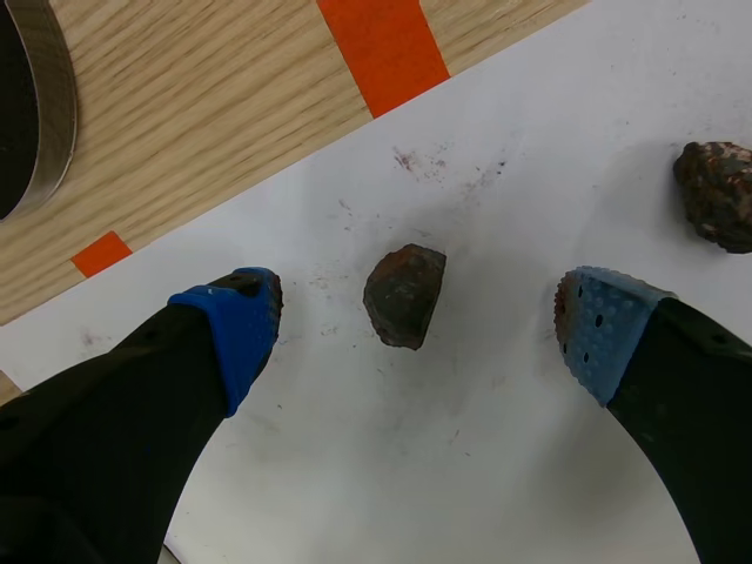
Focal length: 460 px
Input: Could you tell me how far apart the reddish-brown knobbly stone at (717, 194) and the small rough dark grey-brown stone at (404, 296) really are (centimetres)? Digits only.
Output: 6.9
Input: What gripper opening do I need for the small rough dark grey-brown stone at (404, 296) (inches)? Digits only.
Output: 0.7
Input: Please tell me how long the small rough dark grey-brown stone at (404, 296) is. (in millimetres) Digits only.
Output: 27
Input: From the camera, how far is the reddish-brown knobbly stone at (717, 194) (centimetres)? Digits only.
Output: 9.3
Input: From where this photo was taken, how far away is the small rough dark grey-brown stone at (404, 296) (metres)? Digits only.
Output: 0.113
